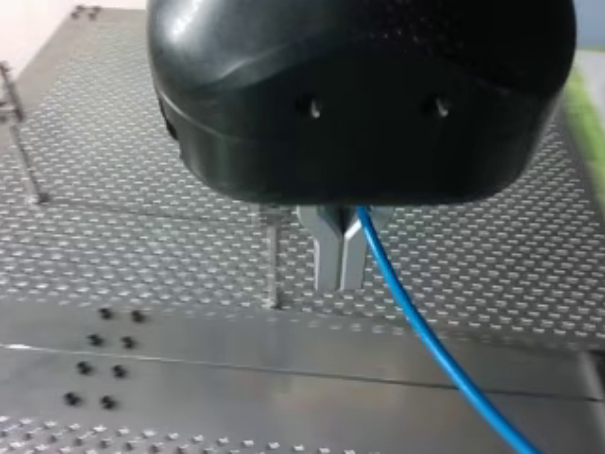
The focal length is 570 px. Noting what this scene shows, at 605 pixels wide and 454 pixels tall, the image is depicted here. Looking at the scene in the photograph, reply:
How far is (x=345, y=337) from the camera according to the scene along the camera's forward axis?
53.4 cm

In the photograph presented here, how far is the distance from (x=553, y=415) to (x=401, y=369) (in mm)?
128

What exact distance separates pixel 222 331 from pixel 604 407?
338 mm

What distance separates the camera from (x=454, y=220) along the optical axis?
0.662 m

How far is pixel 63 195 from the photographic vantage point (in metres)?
0.663

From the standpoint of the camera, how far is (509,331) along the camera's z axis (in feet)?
1.795

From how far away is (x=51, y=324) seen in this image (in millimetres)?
529

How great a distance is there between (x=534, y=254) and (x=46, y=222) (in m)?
0.532

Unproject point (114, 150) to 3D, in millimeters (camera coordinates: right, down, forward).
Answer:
(-239, -97, 730)

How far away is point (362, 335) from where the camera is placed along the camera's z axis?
536 mm

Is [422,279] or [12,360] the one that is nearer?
[12,360]

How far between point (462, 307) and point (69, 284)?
15.29 inches

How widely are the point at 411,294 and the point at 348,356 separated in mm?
102

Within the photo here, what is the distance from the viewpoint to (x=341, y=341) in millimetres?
530

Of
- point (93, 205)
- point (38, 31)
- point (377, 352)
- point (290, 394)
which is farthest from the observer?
point (38, 31)

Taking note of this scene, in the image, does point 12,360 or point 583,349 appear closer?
point 12,360

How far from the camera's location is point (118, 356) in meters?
0.506

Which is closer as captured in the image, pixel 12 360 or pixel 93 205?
pixel 12 360

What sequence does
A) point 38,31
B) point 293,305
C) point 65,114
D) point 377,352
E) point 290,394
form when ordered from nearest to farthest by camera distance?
point 290,394 → point 377,352 → point 293,305 → point 65,114 → point 38,31

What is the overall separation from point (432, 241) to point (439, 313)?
0.100 meters

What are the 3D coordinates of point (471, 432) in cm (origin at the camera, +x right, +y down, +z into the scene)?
(13.8, 16.7, 46.9)

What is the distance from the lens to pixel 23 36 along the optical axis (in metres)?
1.581

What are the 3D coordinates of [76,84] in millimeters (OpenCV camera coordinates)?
(-330, -208, 843)
